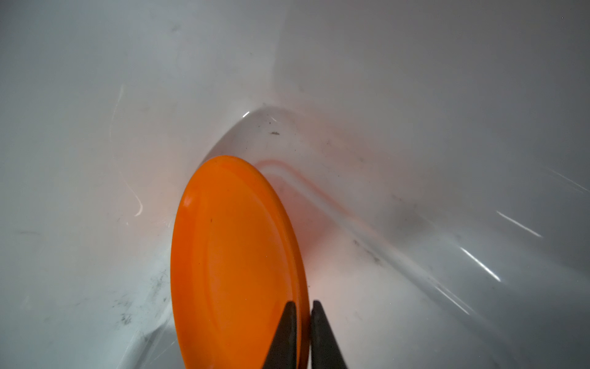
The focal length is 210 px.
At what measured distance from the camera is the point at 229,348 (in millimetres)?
144

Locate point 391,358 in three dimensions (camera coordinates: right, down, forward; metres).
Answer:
(0.051, 0.087, 0.116)

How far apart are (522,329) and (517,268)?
2.6cm

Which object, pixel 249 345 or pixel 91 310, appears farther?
pixel 91 310

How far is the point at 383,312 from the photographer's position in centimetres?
11.9

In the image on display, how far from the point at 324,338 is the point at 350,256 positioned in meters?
0.06

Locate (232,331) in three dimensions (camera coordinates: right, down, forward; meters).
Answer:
(-0.047, 0.090, 0.144)

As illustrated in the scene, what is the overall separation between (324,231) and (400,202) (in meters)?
0.05

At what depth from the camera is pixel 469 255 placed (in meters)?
0.10

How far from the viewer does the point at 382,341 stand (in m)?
0.12

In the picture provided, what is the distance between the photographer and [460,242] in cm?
10.6

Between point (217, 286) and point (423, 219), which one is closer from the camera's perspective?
point (423, 219)

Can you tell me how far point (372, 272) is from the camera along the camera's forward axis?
12.3 cm

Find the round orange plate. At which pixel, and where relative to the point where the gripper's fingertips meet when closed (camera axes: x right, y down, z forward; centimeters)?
[236, 255], offset (-4.2, -1.0, 4.6)

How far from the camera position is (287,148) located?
0.15m

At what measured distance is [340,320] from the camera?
0.423ft

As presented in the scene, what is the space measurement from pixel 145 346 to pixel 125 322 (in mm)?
28

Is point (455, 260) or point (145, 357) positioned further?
point (145, 357)
